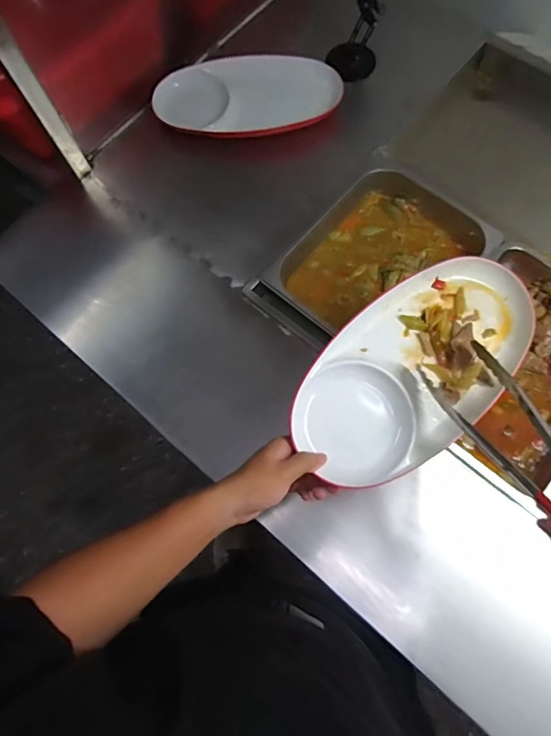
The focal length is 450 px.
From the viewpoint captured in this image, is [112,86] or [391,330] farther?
[112,86]

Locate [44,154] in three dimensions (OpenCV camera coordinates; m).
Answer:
(-0.396, -0.366, 0.766)

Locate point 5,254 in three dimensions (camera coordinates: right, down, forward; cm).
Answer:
(-54.0, -22.7, 89.2)

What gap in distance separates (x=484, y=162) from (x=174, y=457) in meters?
1.163

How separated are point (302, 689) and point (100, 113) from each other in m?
0.917

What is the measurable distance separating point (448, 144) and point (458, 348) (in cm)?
52.7

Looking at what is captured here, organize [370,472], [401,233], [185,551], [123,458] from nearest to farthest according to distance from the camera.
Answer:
[185,551] < [370,472] < [401,233] < [123,458]

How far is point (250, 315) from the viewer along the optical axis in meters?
0.711

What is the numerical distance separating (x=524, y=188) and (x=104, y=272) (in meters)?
0.797

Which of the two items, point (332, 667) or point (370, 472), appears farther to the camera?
point (370, 472)

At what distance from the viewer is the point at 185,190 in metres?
0.787

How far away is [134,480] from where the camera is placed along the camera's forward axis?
1.429 meters

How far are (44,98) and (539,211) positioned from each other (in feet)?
2.825

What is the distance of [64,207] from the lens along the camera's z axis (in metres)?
0.904

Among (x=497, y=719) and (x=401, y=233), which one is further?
(x=401, y=233)

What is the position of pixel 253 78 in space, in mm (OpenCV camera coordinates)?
(-40, -535, 825)

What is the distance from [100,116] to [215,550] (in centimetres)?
109.2

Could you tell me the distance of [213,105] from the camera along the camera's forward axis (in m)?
0.826

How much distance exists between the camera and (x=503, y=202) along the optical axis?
82.9 centimetres

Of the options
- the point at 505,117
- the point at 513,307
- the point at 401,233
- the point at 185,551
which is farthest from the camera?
the point at 505,117

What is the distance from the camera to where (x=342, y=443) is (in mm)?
511

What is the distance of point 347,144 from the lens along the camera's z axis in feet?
2.710

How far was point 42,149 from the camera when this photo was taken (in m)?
0.754
